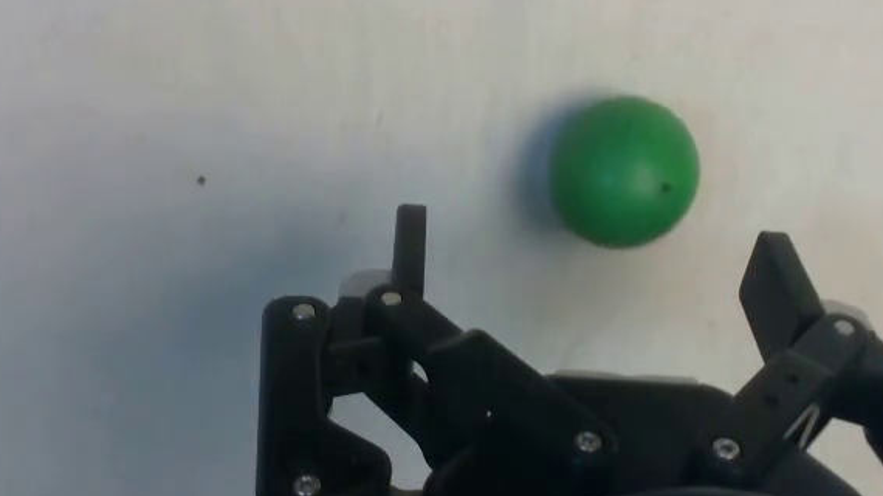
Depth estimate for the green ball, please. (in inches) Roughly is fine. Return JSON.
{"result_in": 10}
